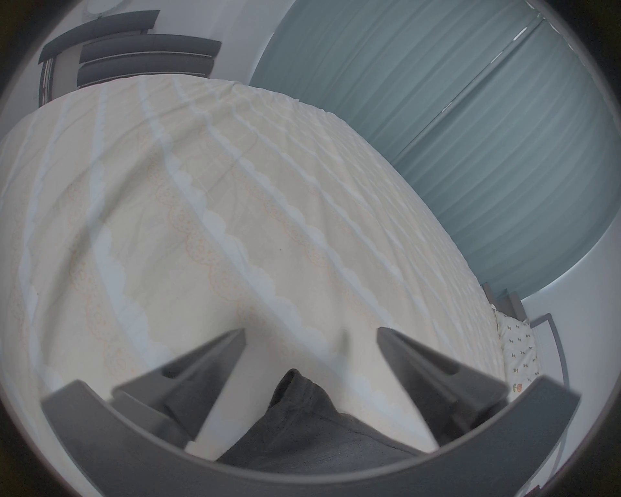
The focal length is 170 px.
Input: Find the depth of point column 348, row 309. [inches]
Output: 5.5 inches
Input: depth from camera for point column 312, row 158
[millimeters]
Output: 270 millimeters
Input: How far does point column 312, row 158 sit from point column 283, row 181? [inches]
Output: 4.7 inches
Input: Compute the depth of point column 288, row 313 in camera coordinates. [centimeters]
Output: 11.1 centimeters
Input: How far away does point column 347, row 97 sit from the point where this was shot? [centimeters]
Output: 97.0 centimeters
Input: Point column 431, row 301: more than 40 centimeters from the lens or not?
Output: no
